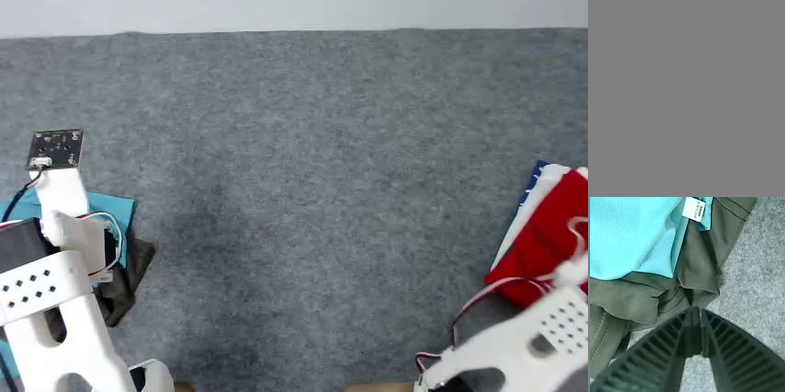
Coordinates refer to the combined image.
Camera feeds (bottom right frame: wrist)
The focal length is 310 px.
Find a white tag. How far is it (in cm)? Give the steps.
Pixel: (697, 210)
Edge pixels: (690, 219), (696, 199)
Apparent span = √((696 − 690)² + (219 − 199)²) = 21 px
Physical span ≈ 1.3 cm
Depth = focal length × physical span ÷ apparent span = 310 × 1.3 ÷ 21 = 19.2 cm
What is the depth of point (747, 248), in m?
0.219
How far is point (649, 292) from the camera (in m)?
0.189
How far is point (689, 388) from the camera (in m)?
0.237
